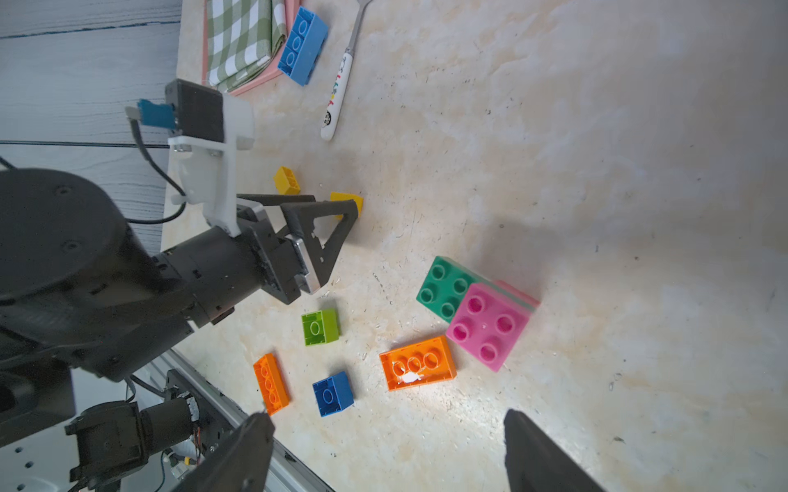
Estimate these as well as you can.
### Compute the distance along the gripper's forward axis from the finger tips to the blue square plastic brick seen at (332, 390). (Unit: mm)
133 mm.

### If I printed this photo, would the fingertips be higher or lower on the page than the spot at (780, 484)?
Higher.

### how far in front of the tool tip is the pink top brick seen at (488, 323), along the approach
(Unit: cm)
6.4 cm.

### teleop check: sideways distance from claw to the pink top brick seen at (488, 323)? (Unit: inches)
Right 2.2 in.

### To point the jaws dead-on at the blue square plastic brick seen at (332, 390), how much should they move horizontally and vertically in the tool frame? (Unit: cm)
Left 5.8 cm, then down 14.6 cm.

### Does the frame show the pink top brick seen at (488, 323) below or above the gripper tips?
Above.

